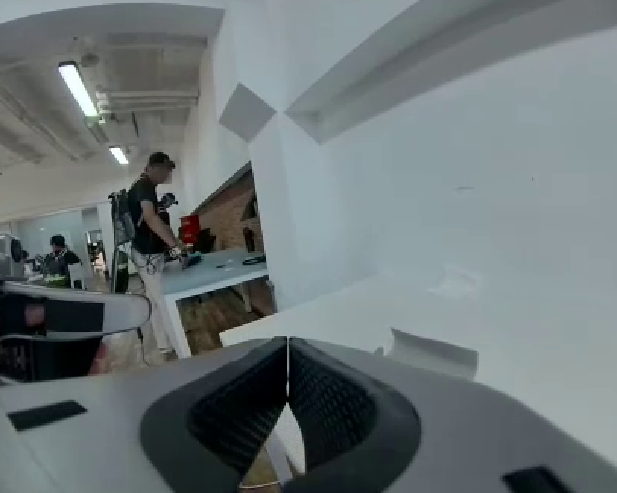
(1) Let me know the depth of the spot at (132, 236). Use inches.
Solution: 51.5 in.
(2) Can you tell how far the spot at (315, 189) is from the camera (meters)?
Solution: 0.993 m.
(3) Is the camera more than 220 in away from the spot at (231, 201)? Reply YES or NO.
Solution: NO.
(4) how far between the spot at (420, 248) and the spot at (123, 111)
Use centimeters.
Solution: 373.2 cm.
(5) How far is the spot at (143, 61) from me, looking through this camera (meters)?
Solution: 1.901 m.
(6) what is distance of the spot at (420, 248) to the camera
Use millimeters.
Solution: 701 mm.
